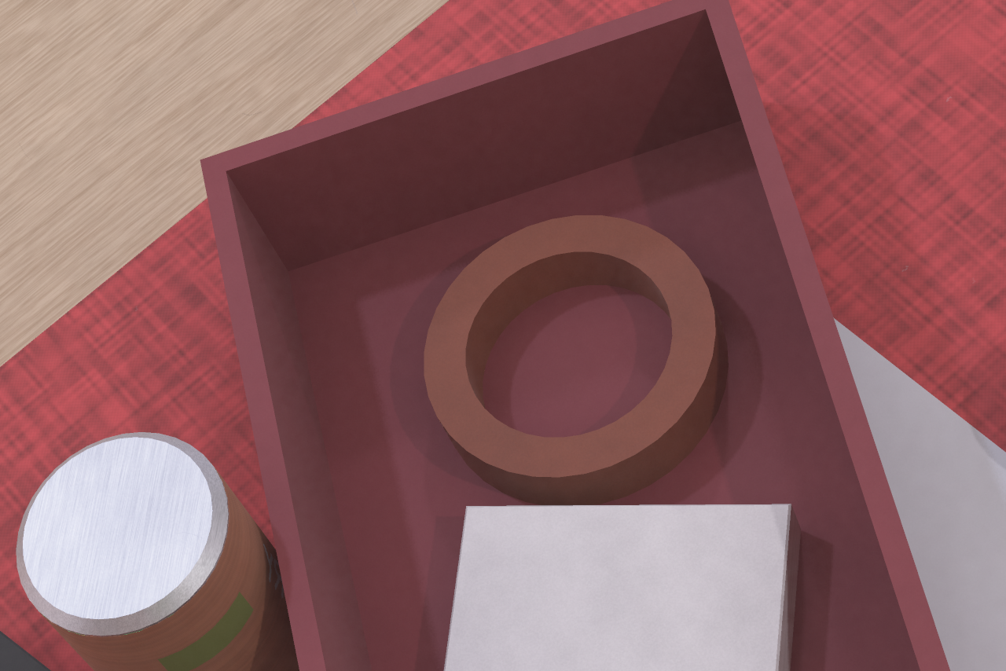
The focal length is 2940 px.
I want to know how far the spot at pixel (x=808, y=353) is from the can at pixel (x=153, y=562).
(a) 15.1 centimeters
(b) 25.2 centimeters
(b)
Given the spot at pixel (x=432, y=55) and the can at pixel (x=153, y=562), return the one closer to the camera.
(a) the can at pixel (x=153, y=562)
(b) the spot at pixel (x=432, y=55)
(a)
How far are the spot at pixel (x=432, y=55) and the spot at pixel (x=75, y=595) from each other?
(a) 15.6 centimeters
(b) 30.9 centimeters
(b)
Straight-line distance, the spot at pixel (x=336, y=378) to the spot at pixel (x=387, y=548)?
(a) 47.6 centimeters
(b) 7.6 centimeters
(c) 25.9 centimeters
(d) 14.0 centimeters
(b)
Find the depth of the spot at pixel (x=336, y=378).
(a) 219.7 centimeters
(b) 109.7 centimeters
(b)
